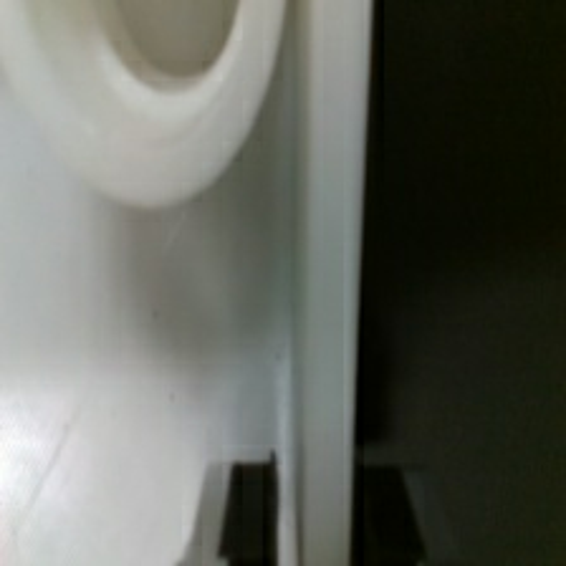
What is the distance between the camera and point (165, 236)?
8.2 cm

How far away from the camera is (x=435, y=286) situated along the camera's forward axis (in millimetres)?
89

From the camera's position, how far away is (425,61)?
7.9cm

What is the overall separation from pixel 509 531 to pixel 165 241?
96 millimetres

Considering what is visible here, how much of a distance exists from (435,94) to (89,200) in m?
0.070

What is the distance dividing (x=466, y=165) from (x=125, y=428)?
0.081 m

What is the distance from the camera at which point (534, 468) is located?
0.331ft

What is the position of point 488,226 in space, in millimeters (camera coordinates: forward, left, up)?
(88, -44, 6)

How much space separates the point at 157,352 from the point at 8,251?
3.1 cm

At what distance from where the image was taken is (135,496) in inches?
3.70

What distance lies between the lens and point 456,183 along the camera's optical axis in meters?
0.085

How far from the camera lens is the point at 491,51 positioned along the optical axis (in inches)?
3.15

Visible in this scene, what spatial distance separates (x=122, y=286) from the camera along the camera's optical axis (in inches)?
3.29

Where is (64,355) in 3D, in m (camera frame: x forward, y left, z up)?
(0.086, 0.048, -0.009)

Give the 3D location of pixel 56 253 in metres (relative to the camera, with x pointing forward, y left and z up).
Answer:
(0.081, 0.047, 0.003)

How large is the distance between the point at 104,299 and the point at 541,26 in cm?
9.4

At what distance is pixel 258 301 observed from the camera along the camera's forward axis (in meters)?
0.086

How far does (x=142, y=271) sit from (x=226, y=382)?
0.073ft
